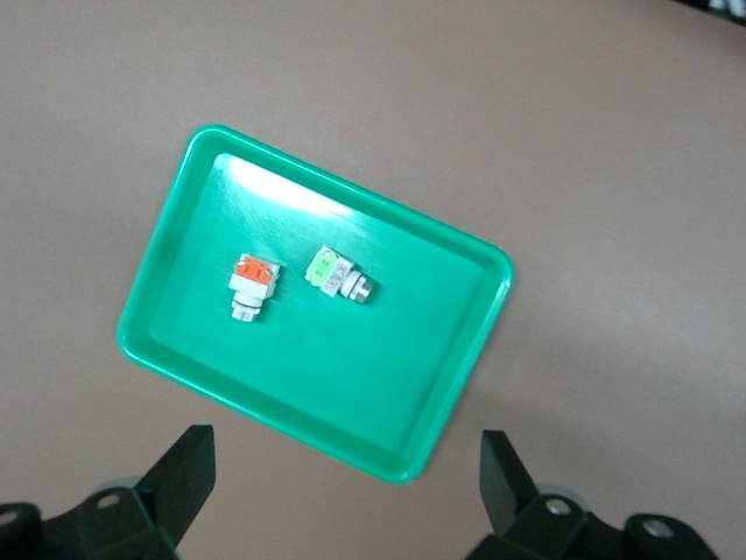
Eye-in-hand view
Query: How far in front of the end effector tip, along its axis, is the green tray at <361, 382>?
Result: 11.6in
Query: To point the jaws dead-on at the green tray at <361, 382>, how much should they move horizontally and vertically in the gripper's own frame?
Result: 0.2in left, 2.5in down
